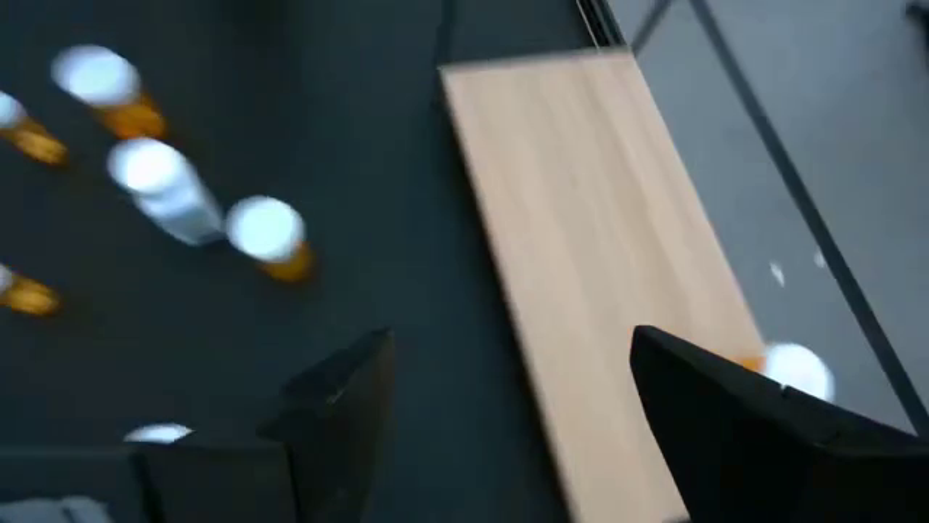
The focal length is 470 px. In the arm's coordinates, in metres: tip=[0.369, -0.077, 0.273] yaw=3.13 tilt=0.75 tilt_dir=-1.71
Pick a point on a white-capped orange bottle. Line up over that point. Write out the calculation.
White-capped orange bottle: pixel (95, 74)
Spot straight below the gripper: (435, 419)
Gap right in the picture ≈ -0.273 m
Gap up in the picture ≈ 0.241 m
Picture right, in the arm's axes = (cos(yaw), sin(yaw)) = (cos(3.13), sin(3.13)) = (-1.000, 0.012)
Picture up, in the arm's axes = (-sin(yaw), cos(yaw)) = (-0.012, -1.000)
Move = gap right × picture right + gap up × picture up = -0.273 × (-1.000, 0.012) + 0.241 × (-0.012, -1.000) = (0.270, -0.244) m
Goal = tip + move = (0.369, -0.077) + (0.270, -0.244) = (0.639, -0.321) m
Distance to move = √(0.270² + (-0.244)²) = 0.364 m
Lined up before the move (within 0.02 m)? 0.364 ≥ 0.02, so no
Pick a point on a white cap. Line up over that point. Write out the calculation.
White cap: pixel (263, 220)
Spot straight below the gripper: (435, 419)
Gap right in the picture ≈ -0.131 m
Gap up in the picture ≈ 0.128 m
Picture right, in the arm's axes = (cos(yaw), sin(yaw)) = (cos(3.13), sin(3.13)) = (-1.000, 0.012)
Picture up, in the arm's axes = (-sin(yaw), cos(yaw)) = (-0.012, -1.000)
Move = gap right × picture right + gap up × picture up = -0.131 × (-1.000, 0.012) + 0.128 × (-0.012, -1.000) = (0.129, -0.130) m
Goal = tip + move = (0.369, -0.077) + (0.129, -0.130) = (0.498, -0.207) m
Distance to move = √(0.129² + (-0.130)²) = 0.183 m
Lined up before the move (within 0.02 m)? 0.183 ≥ 0.02, so no
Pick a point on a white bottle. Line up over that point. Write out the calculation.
White bottle: pixel (153, 172)
Spot straight below the gripper: (435, 419)
Gap right in the picture ≈ -0.203 m
Gap up in the picture ≈ 0.152 m
Picture right, in the arm's axes = (cos(yaw), sin(yaw)) = (cos(3.13), sin(3.13)) = (-1.000, 0.012)
Picture up, in the arm's axes = (-sin(yaw), cos(yaw)) = (-0.012, -1.000)
Move = gap right × picture right + gap up × picture up = -0.203 × (-1.000, 0.012) + 0.152 × (-0.012, -1.000) = (0.201, -0.154) m
Goal = tip + move = (0.369, -0.077) + (0.201, -0.154) = (0.570, -0.231) m
Distance to move = √(0.201² + (-0.154)²) = 0.253 m
Lined up before the move (within 0.02 m)? 0.253 ≥ 0.02, so no
